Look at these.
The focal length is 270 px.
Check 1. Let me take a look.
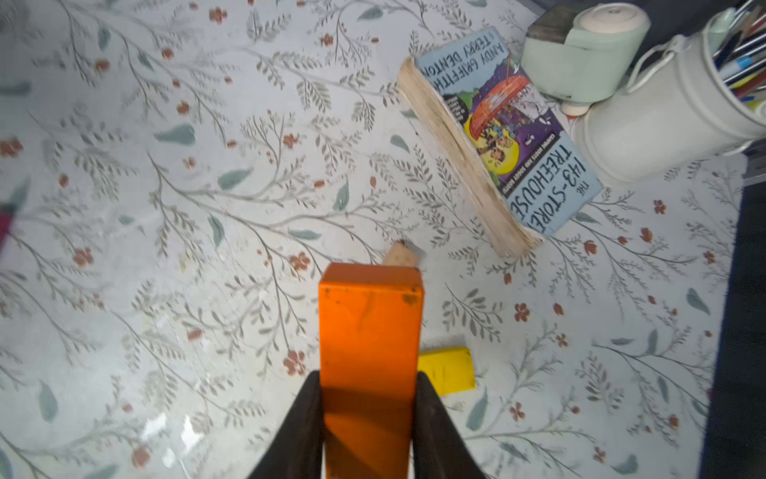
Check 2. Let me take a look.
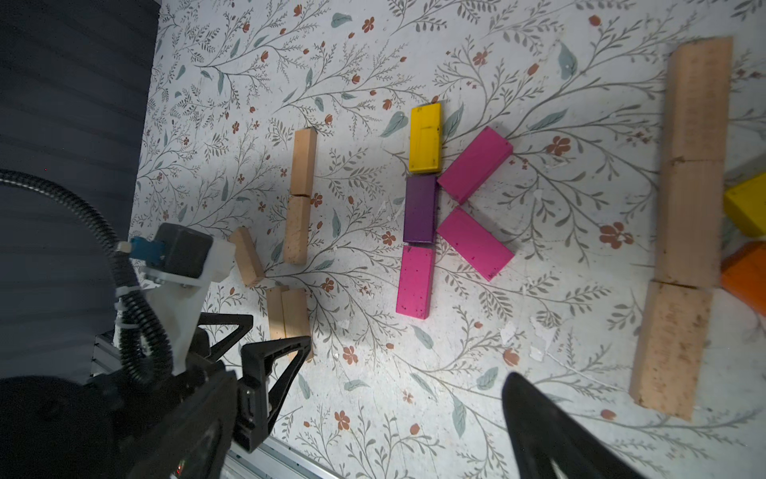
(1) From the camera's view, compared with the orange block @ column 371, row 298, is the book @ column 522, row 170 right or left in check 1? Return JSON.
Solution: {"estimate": "right"}
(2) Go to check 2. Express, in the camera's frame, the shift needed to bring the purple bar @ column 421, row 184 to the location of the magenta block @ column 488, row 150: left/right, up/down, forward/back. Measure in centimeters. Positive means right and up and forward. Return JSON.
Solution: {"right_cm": 5.3, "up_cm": 2.2, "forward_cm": -2.4}
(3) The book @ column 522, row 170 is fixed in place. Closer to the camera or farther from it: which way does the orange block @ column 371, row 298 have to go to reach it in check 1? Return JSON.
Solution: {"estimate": "farther"}
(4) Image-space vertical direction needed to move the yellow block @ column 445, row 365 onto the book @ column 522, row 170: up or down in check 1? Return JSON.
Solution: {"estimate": "up"}
